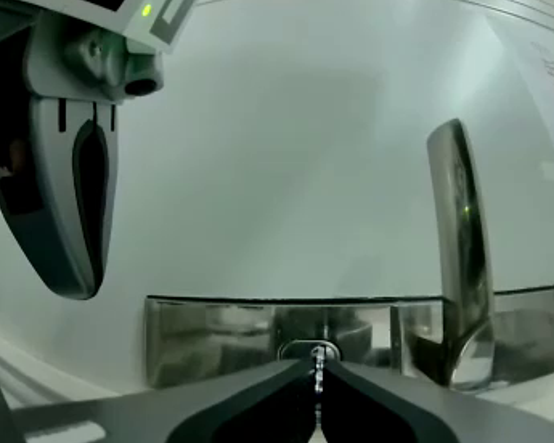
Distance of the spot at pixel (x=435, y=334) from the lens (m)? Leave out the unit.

0.115

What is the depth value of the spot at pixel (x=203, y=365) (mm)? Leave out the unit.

151

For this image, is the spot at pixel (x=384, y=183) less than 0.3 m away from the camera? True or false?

true

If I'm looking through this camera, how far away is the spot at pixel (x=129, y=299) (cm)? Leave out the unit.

18.9

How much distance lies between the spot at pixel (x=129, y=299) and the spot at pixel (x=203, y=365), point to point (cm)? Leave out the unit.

8.8

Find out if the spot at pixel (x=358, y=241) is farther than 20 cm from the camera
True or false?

false

